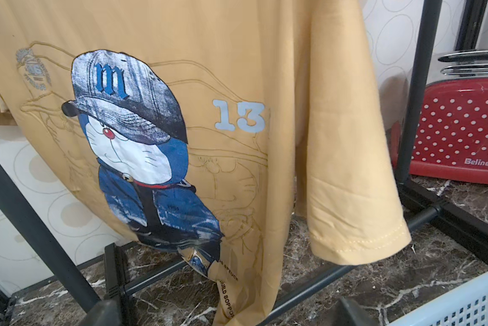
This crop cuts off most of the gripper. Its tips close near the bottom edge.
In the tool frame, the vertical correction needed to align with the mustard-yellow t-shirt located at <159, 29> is 6.8 cm up.
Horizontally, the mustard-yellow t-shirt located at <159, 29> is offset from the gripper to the left.
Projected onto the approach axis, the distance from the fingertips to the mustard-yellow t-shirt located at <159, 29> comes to 19.0 cm.
